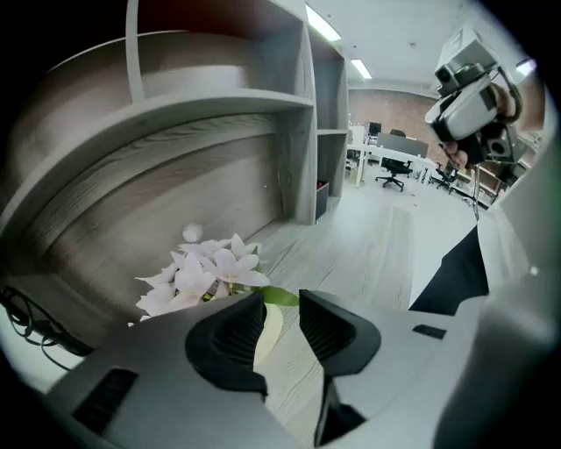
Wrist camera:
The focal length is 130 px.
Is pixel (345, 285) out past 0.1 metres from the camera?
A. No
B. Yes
B. Yes

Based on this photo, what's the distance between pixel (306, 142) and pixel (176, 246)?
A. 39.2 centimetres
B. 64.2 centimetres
A. 39.2 centimetres

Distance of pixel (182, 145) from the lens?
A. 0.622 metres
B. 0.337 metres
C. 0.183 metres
C. 0.183 metres

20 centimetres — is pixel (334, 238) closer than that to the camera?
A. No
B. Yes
A. No

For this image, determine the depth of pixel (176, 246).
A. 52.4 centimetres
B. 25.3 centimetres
B. 25.3 centimetres

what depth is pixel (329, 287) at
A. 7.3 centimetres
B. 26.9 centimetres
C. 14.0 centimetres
B. 26.9 centimetres

